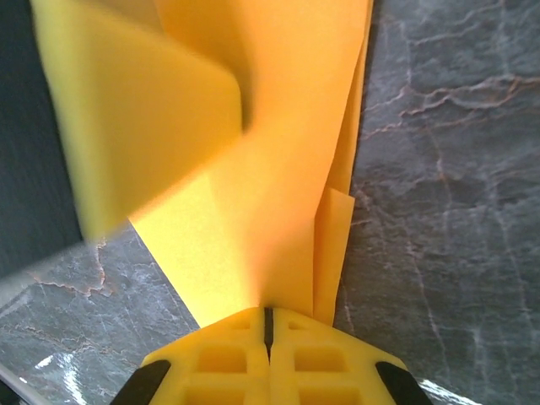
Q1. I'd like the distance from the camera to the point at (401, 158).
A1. approx. 63 mm

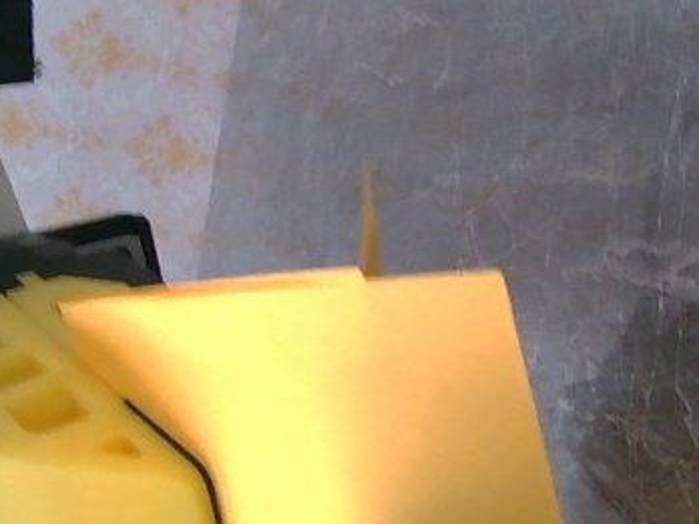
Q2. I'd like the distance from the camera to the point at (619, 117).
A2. approx. 165 mm

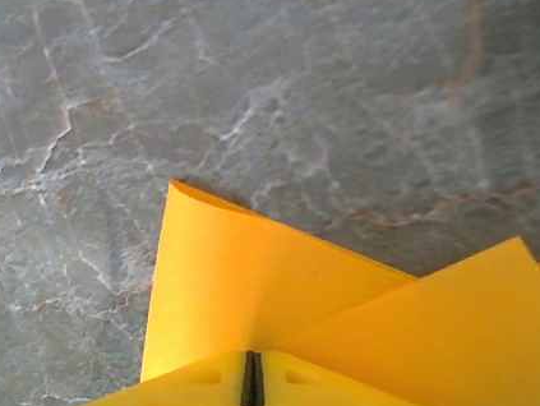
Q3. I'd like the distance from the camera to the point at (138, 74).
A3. approx. 91 mm

